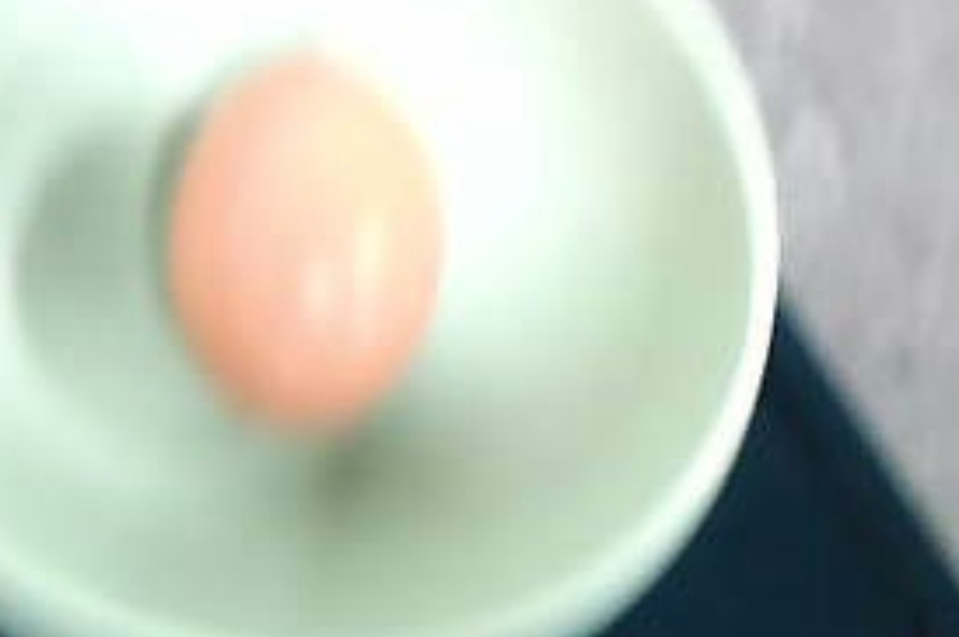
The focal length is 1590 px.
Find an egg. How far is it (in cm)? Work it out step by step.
Location: (306, 222)
Edges: (274, 426), (335, 60)
Span in the image = sqrt((335 - 274)^2 + (426 - 60)^2) = 371 px
True span ≈ 6.4 cm
Depth = focal length * true span / span in the image = 1590 * 6.4 / 371 = 27.4 cm
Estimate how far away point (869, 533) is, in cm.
28.3
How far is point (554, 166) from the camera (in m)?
0.264
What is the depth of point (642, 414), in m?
0.236
